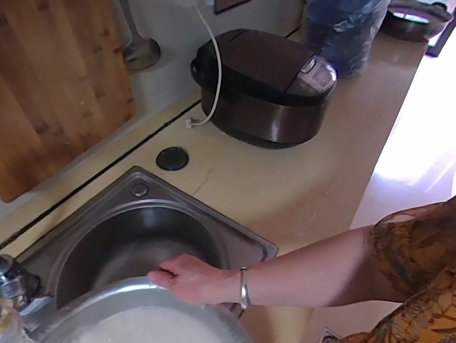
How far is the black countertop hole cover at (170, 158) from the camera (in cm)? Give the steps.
Edges: (155, 159), (189, 158)
Actual span ~ 8.8 cm
Span in the image = sqrt((189 - 155)**2 + (159 - 158)**2) = 34 px
Focal length ~ 290 px
Distance from the camera = focal length * actual span / span in the image = 290 * 8.8 / 34 = 75.1 cm
